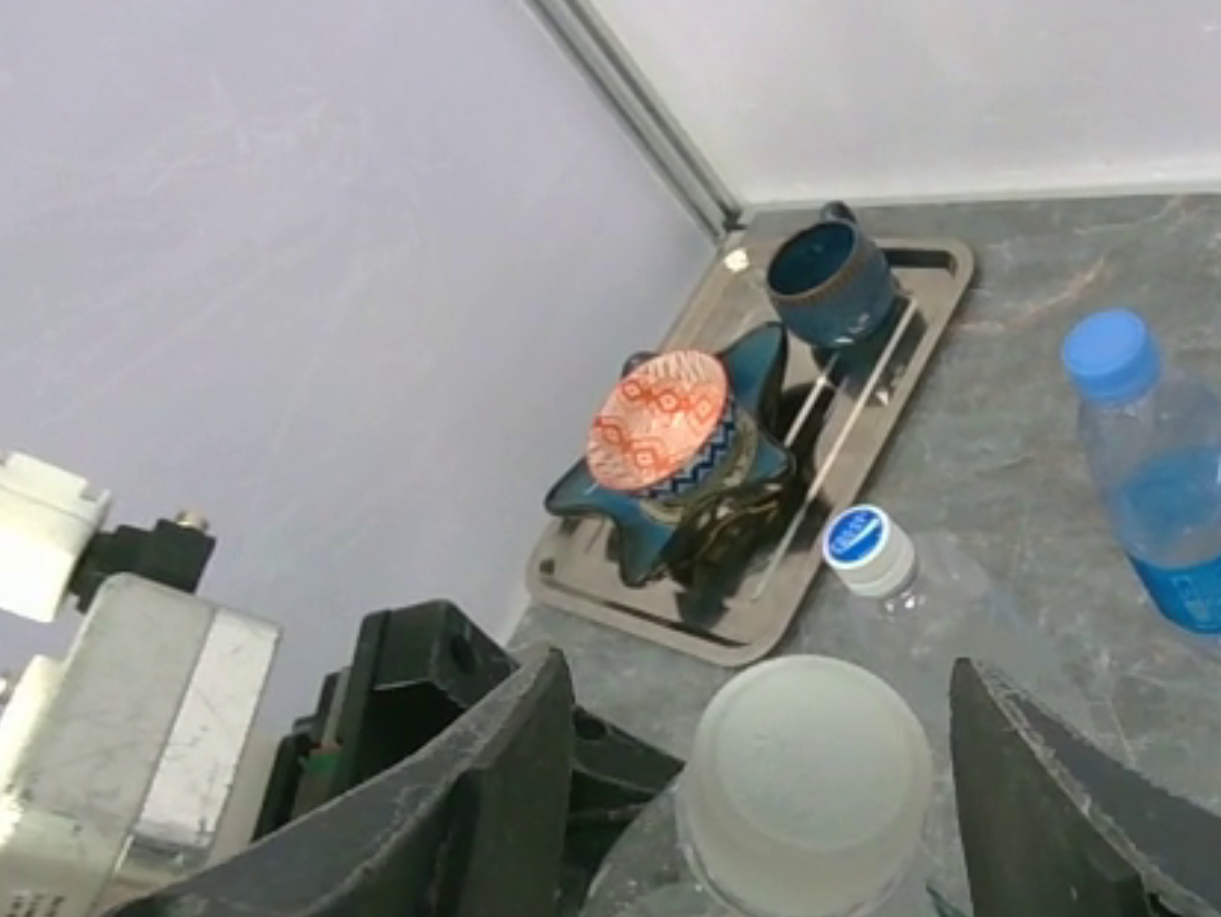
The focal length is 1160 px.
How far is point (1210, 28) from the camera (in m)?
0.671
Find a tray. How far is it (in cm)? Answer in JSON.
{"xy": [844, 405], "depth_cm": 80.5}
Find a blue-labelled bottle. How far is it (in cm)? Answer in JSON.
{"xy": [1178, 487], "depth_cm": 45.9}
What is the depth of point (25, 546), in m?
0.159
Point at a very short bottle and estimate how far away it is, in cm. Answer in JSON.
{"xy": [771, 906], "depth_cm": 15.5}
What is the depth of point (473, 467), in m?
0.897
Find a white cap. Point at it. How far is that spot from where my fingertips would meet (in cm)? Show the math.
Where the fingertips would meet: at (761, 688), depth ≈ 14.9 cm
White cap: at (803, 791), depth ≈ 15.4 cm
Ahead = object depth - fingertip depth = 15.4 - 14.9 = 0.5 cm
Right of the fingertips ≈ 0.6 cm
Down from the fingertips ≈ 1.5 cm
Distance = sqrt(ahead^2 + right^2 + down^2) = sqrt(0.5^2 + 0.6^2 + 1.5^2) = 1.7 cm
